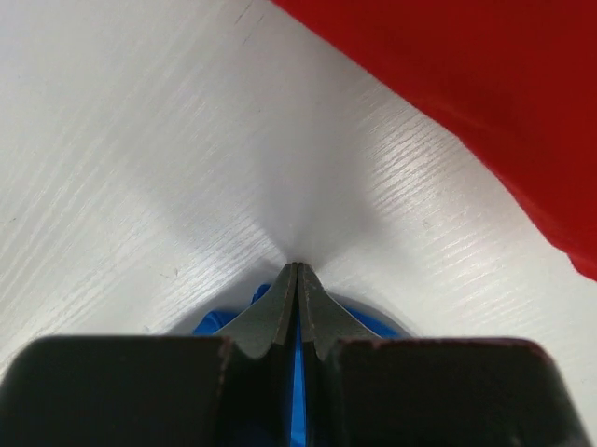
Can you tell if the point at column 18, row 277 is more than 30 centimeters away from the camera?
No.
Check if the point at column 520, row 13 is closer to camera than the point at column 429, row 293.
Yes.
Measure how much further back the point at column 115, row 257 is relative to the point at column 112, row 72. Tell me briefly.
That's about 4.6 centimeters.
